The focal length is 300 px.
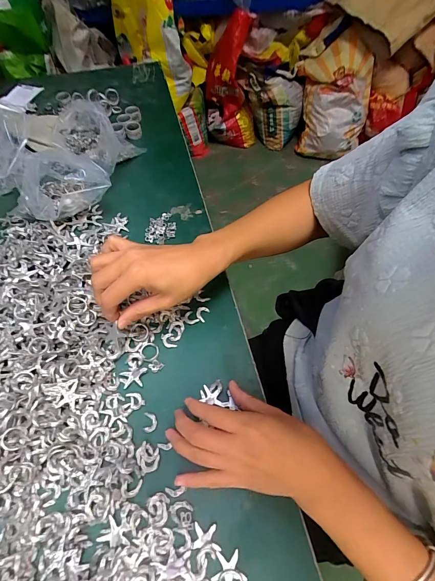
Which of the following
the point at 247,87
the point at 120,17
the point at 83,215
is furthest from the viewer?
the point at 247,87

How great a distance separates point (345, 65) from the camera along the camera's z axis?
137.9 cm

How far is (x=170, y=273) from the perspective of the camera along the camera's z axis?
0.279 m

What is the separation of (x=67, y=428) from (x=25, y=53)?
1527mm

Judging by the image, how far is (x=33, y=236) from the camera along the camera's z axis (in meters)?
0.408

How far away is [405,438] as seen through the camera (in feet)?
0.704

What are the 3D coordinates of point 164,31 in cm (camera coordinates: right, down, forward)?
(-21.1, -103.1, 119.1)

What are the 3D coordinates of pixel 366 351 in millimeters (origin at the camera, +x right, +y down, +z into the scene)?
(121, 50, 244)

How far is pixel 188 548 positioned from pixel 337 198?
371 mm

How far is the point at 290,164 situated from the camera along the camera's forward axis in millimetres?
1629

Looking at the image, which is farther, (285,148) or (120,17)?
(285,148)

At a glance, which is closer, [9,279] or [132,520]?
[132,520]

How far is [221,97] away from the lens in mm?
1478

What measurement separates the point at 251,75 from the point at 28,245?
1.545 metres

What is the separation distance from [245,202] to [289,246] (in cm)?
116.3

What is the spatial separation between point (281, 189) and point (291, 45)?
0.701 metres

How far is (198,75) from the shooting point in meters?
1.463

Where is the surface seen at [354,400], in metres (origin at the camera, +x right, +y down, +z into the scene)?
(0.132, 0.106, 0.288)

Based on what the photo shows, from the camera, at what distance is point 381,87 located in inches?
56.71

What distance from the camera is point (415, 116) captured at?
0.230 metres

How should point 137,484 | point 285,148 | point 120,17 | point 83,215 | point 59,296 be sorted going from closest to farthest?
point 137,484, point 59,296, point 83,215, point 120,17, point 285,148

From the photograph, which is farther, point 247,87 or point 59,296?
point 247,87

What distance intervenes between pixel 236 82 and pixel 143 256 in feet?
5.069
